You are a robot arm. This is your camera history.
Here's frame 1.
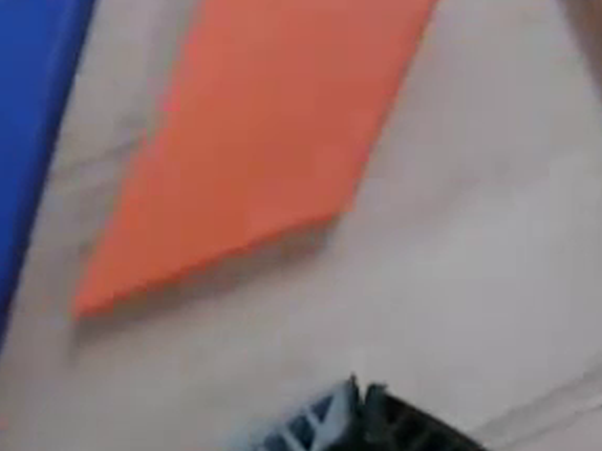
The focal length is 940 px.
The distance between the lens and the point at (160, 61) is 12.2 cm.
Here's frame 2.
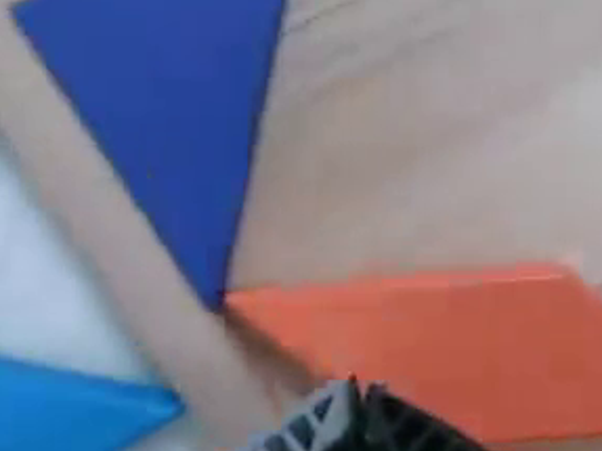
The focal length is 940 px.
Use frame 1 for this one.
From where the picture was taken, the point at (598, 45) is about 11.9 cm away.
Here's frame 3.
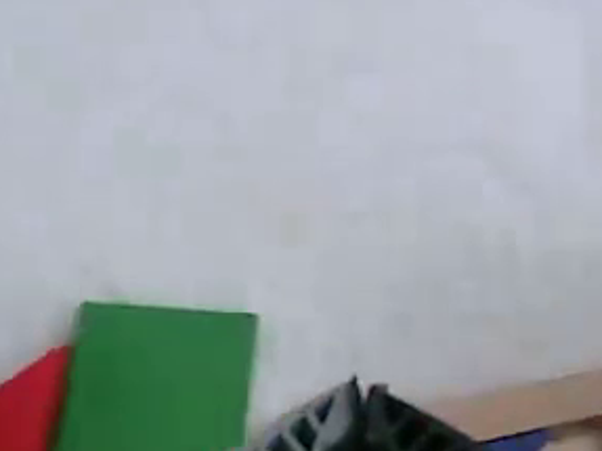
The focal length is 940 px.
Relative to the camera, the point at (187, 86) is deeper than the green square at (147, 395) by 3.0 cm.
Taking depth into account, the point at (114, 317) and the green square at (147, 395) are 1.7 cm apart.
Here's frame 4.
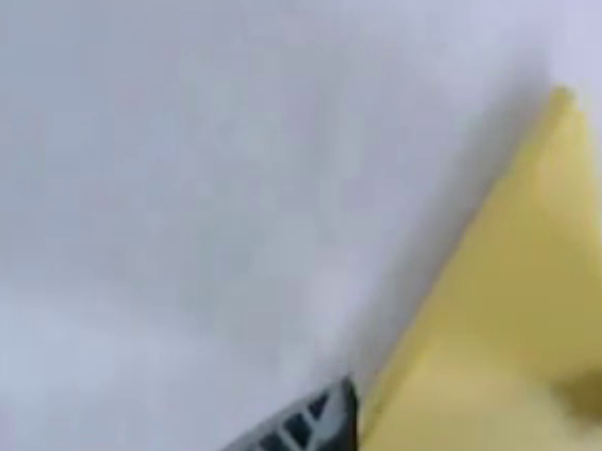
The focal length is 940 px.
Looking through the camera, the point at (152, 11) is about 12.3 cm away.
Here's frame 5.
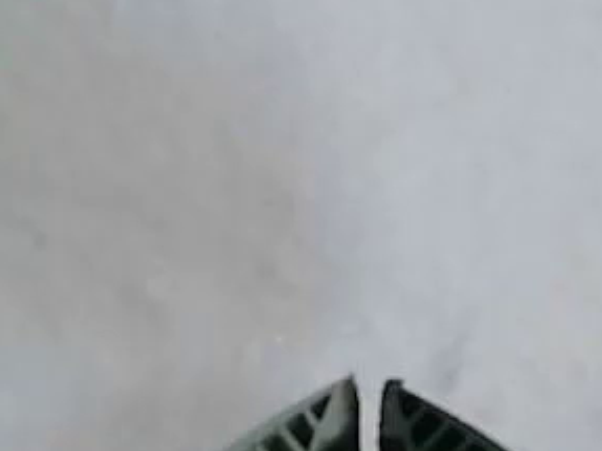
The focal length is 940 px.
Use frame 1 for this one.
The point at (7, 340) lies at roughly 12.6 cm from the camera.
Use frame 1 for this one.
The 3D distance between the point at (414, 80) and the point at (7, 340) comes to 6.1 cm.
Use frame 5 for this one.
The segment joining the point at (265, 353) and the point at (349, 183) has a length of 2.9 cm.
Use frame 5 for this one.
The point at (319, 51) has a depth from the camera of 14.4 cm.
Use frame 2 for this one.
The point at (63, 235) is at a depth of 14.3 cm.
